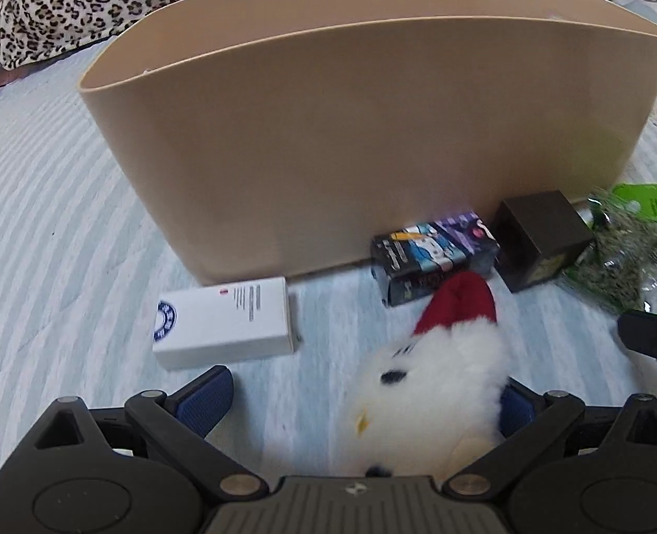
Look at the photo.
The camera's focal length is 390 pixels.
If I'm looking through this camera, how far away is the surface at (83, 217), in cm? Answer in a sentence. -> From the viewpoint of this photo, the surface at (83, 217) is 23.3cm away.
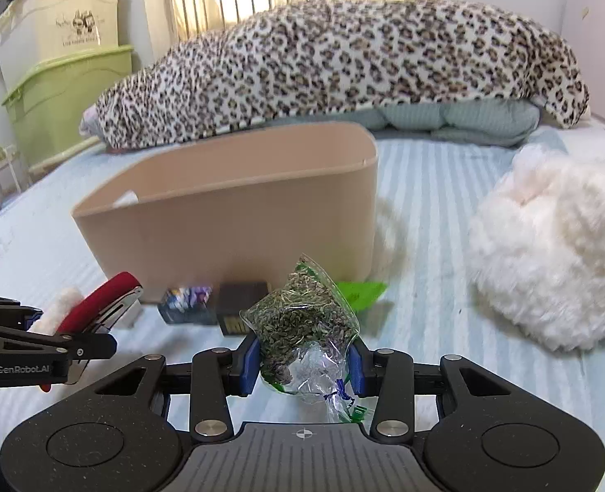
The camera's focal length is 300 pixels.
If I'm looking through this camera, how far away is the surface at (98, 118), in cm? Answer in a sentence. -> From the viewpoint of this photo, the surface at (98, 118) is 84.9cm away.
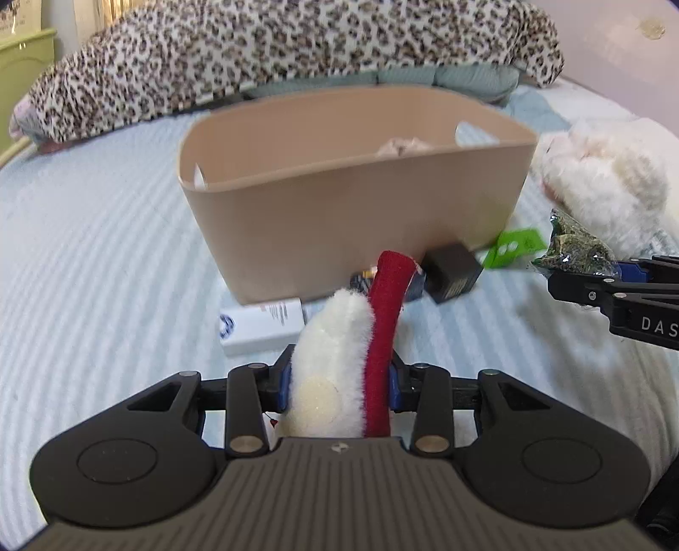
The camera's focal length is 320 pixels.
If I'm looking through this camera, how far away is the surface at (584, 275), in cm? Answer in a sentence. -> From the viewpoint of this photo, the surface at (584, 275) is 15.2cm away.
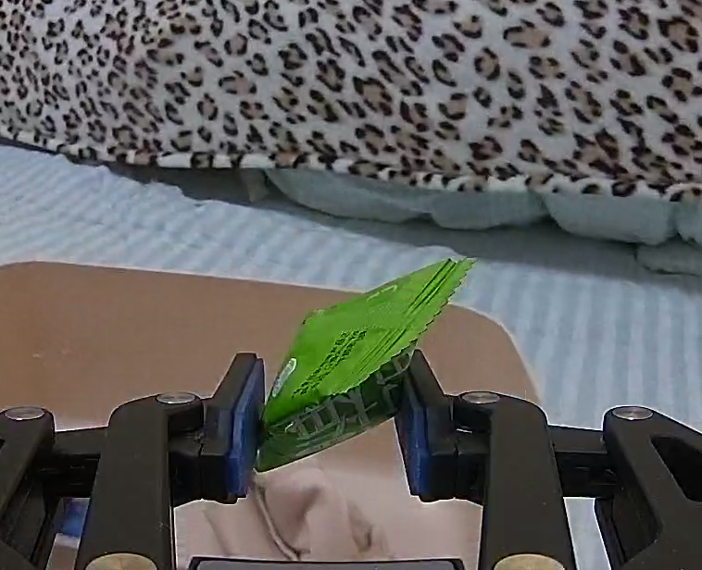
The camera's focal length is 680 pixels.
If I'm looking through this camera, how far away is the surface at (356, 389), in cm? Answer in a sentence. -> From the viewpoint of this photo, the surface at (356, 389) is 11.5cm away.
